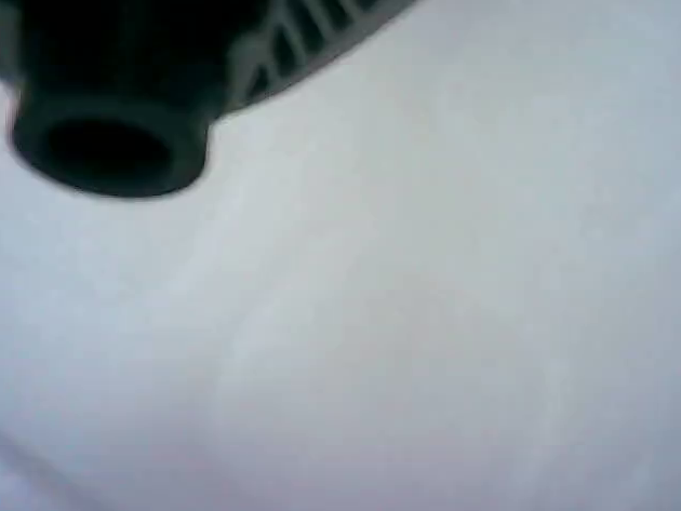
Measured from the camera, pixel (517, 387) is 21.9 cm away.
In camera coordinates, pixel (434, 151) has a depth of 18.9 cm.
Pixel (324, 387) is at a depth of 22.3 cm.
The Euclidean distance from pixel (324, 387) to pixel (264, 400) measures 2.9 cm.
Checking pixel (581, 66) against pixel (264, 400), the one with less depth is pixel (581, 66).
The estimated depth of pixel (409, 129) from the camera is 18.7 cm.
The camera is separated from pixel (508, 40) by 17.6 cm.
